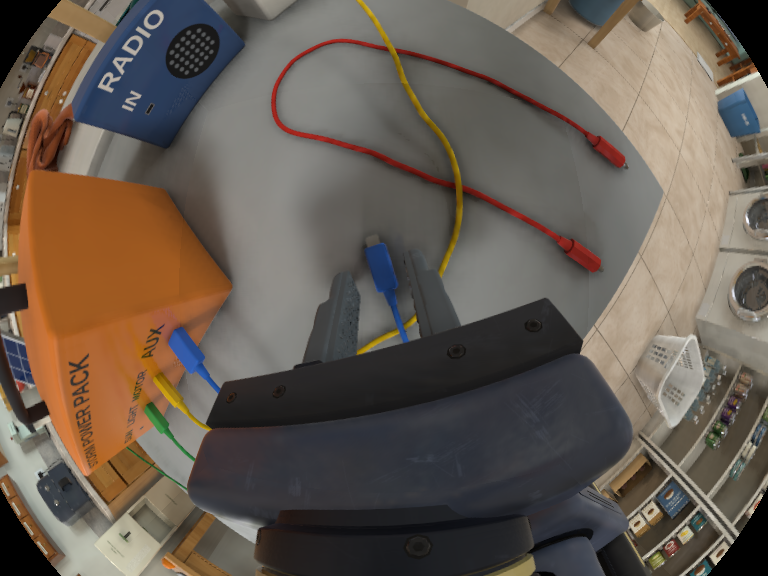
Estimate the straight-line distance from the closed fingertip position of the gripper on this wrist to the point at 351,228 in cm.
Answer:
4.0

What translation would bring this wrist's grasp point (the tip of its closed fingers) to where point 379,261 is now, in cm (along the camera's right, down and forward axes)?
(-0.1, -0.9, 0.6)

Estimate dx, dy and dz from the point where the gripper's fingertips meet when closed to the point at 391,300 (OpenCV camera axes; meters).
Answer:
(0.007, 0.016, 0.010)

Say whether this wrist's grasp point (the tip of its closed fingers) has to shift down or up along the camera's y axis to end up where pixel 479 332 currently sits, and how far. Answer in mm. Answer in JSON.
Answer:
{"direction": "down", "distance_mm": 19}

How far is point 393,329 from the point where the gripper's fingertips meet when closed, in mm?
43

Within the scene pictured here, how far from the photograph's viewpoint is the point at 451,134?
154 millimetres

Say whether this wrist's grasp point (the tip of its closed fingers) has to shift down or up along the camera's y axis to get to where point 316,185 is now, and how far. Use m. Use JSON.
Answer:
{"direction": "up", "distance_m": 0.064}

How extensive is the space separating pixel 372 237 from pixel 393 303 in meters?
0.044

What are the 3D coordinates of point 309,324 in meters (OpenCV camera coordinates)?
(-0.054, 0.026, 0.183)

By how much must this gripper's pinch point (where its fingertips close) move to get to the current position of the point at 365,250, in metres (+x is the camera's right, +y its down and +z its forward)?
(-0.010, -0.016, 0.007)

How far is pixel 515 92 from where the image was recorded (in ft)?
0.456

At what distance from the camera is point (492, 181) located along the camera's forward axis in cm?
15.6

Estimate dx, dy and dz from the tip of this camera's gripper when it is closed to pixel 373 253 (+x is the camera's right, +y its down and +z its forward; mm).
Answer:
(-5, -14, 6)

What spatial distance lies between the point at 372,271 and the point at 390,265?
0.039 ft

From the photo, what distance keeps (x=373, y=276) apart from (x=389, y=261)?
0.045 feet

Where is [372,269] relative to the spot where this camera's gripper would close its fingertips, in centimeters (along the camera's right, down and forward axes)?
(-0.5, -0.4, 0.7)

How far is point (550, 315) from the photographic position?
2.25 inches

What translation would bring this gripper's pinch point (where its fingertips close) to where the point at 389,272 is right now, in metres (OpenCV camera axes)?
(0.005, -0.002, 0.006)

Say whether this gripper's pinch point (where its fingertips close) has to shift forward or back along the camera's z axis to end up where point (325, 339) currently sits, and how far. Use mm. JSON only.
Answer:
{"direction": "back", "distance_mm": 54}

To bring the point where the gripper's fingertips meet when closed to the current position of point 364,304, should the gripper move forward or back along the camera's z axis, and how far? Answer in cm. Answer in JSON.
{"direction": "forward", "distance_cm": 2.1}
